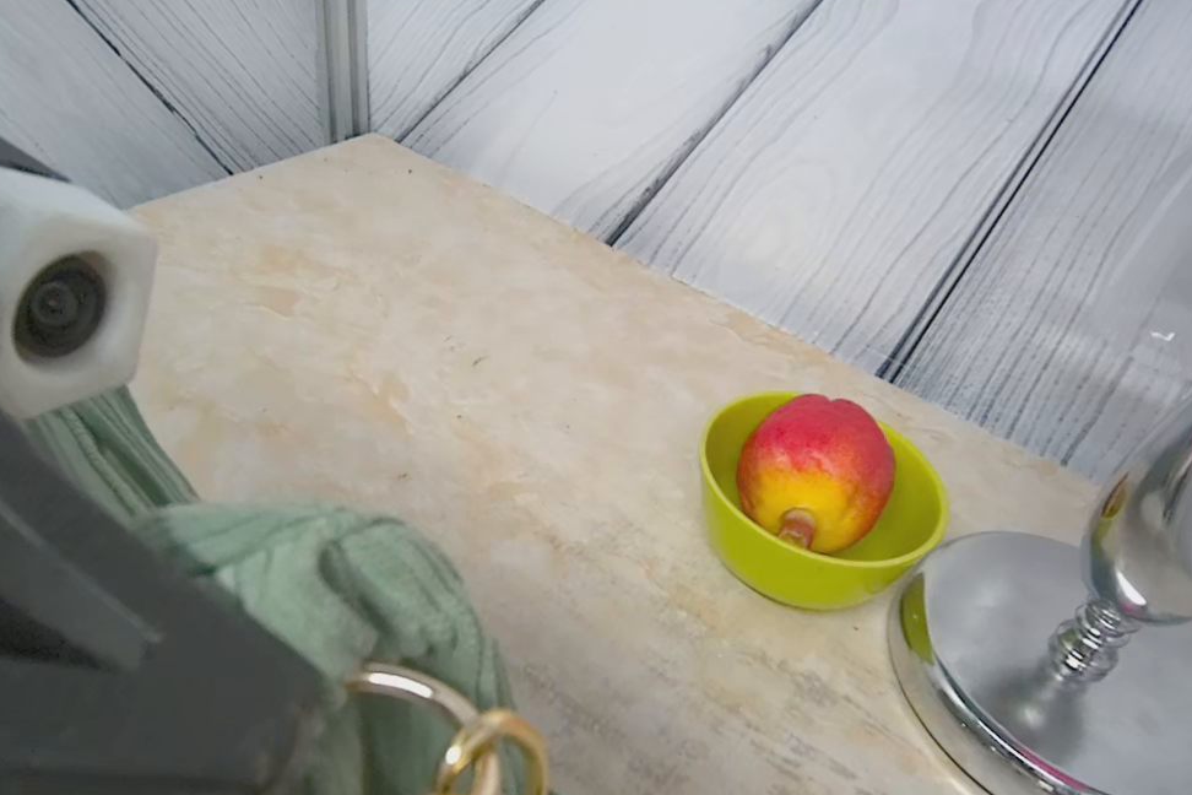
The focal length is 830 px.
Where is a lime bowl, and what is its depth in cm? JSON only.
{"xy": [818, 582], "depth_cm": 34.1}
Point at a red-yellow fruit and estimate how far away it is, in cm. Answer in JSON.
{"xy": [818, 465], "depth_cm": 34.6}
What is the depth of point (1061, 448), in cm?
48.8
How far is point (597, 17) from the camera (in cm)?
53.9
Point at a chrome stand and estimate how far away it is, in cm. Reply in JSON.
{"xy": [1072, 690], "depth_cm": 32.9}
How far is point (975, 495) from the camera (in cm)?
44.2
